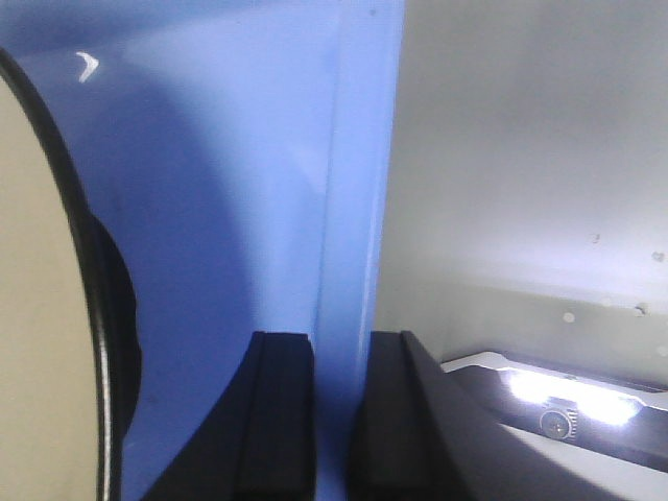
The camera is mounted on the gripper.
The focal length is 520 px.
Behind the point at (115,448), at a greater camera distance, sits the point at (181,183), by 9.1 centimetres.
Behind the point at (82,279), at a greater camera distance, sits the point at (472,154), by 96.6 centimetres.
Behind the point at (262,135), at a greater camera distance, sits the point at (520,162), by 86.3 centimetres.
